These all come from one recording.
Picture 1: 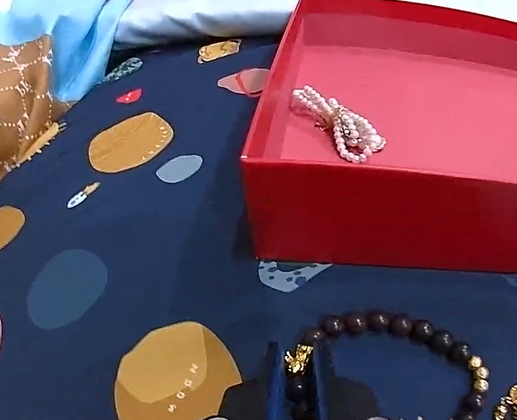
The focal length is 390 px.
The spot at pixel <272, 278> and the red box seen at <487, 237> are 8.2 cm apart.
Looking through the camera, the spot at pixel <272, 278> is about 14.5 cm away.
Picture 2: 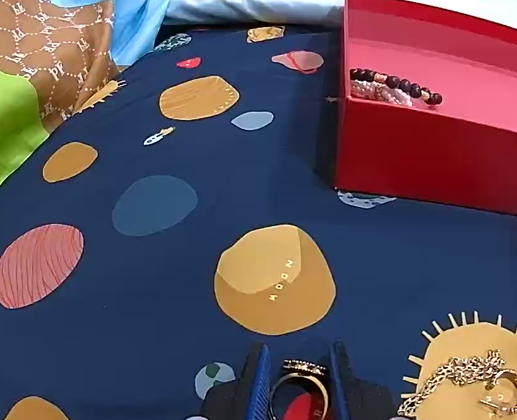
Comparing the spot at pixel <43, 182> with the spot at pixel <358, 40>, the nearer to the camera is the spot at pixel <43, 182>.
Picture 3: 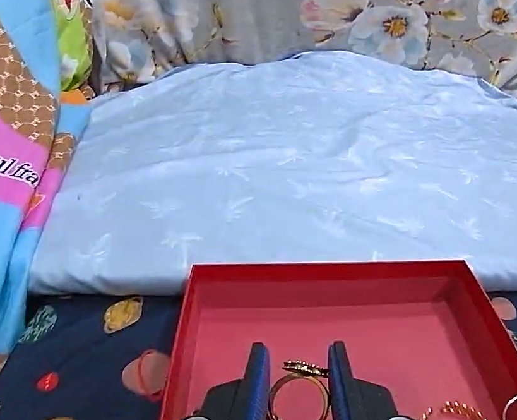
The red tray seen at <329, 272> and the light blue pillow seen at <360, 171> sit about 22.8 cm from each other.
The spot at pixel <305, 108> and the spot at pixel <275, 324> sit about 53.5 cm from each other.
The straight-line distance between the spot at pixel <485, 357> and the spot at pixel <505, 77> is 100.5 cm.
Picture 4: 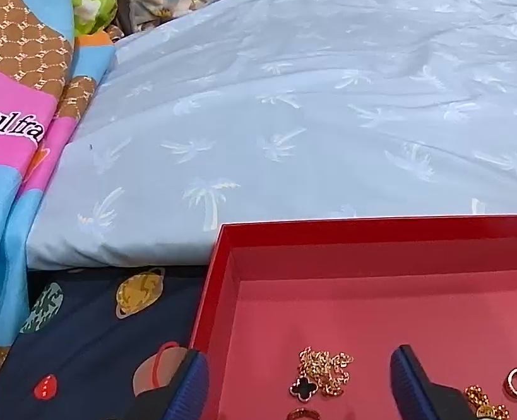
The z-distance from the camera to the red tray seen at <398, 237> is 21.5 cm.
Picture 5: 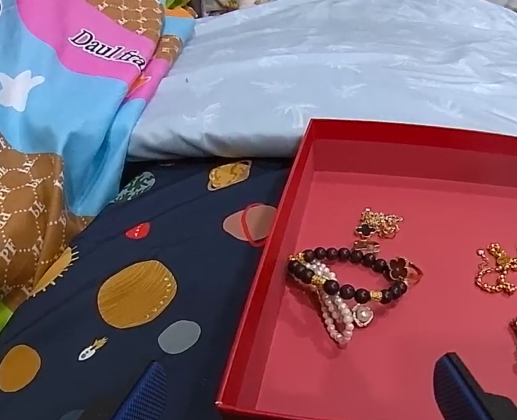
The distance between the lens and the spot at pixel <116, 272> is 25.6 cm.
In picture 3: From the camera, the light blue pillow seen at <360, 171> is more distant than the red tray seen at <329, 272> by 18.7 cm.
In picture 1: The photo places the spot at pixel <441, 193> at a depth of 11.2 cm.
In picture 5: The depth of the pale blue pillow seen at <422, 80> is 41.1 cm.
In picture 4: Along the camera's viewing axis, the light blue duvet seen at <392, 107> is 34.4 cm out.
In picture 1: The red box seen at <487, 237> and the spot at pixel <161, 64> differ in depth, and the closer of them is the red box seen at <487, 237>.
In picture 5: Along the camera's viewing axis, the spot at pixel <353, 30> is 66.3 cm out.
